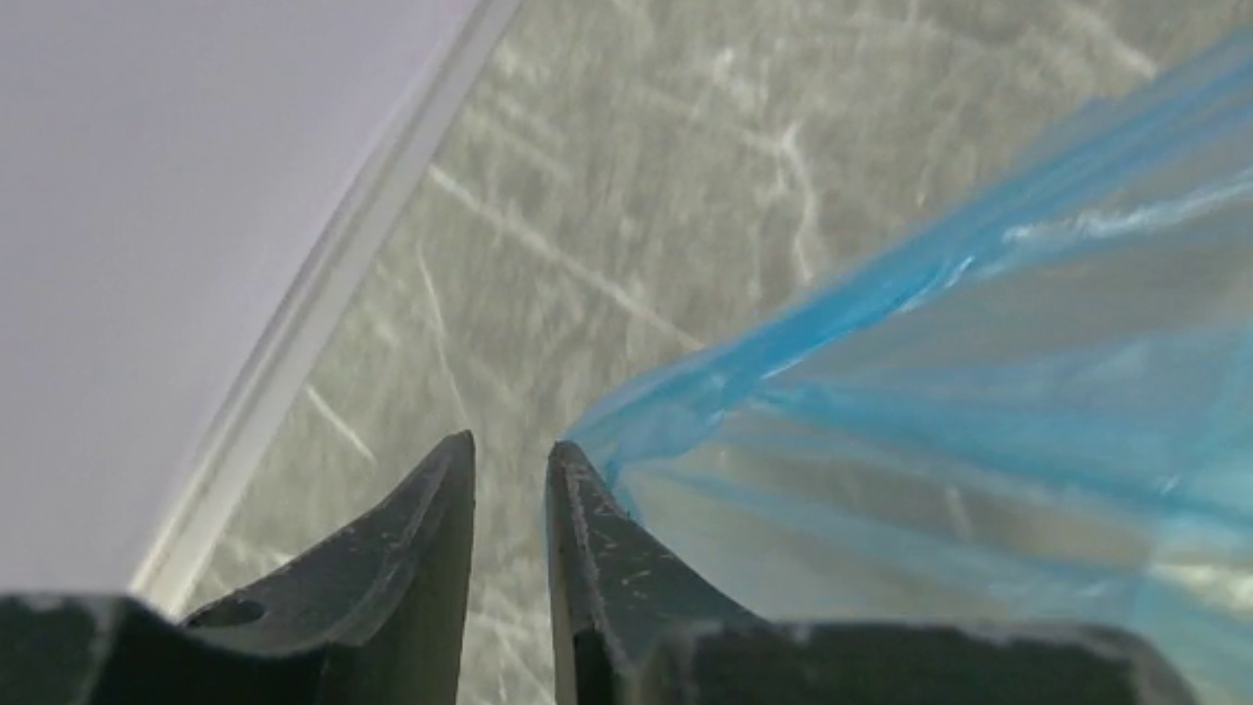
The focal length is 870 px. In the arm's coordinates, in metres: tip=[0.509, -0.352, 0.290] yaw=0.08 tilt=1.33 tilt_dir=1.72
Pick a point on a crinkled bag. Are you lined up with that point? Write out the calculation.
Crinkled bag: at (1000, 426)
Where the gripper would land, going straight down: (699, 647)
Error right in the picture ≈ 0.143 m
Error up in the picture ≈ 0.094 m
Picture right, in the arm's axes = (cos(yaw), sin(yaw)) = (cos(0.08), sin(0.08)) = (0.997, 0.080)
Picture up, in the arm's axes = (-sin(yaw), cos(yaw)) = (-0.080, 0.997)
Move = error right · picture right + error up · picture up = 0.143 · (0.997, 0.080) + 0.094 · (-0.080, 0.997) = (0.135, 0.105) m
Target = tip + move = (0.509, -0.352) + (0.135, 0.105) = (0.644, -0.247) m
Length of the move = √(0.135² + 0.105²) = 0.171 m
Lined up (within 0.02 m)? 0.171 ≥ 0.02, so no
